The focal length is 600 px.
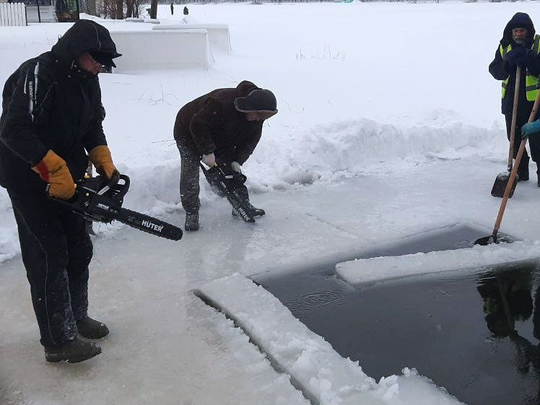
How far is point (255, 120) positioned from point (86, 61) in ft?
6.68

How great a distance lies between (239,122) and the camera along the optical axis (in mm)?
4914

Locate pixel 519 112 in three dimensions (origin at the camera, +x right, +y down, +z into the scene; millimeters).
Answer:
(2498, -905, 5844)

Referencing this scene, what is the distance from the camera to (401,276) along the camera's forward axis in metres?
4.08

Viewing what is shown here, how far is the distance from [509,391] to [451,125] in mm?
5500

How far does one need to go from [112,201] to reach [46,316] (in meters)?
0.67

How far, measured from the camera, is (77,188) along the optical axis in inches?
123

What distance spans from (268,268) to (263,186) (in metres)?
1.97

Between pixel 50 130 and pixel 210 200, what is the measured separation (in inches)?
114

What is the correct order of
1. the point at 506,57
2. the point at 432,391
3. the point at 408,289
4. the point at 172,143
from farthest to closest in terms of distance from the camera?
the point at 172,143
the point at 506,57
the point at 408,289
the point at 432,391

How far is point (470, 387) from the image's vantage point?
281 cm

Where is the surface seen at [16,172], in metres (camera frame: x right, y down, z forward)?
(-1.20, -0.14, 3.00)

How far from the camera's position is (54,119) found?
3036 millimetres

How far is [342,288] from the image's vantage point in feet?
13.1

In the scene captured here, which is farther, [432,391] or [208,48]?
[208,48]

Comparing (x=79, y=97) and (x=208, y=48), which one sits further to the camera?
(x=208, y=48)

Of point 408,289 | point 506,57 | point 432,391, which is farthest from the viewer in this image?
point 506,57

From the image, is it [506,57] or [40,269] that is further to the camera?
[506,57]

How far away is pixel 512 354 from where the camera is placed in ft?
10.0

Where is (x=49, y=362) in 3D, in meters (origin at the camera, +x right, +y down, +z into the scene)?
(-1.14, 0.83, 3.26)

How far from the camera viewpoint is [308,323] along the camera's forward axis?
11.6ft

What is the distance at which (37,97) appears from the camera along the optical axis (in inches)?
114

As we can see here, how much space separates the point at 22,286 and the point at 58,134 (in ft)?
5.22
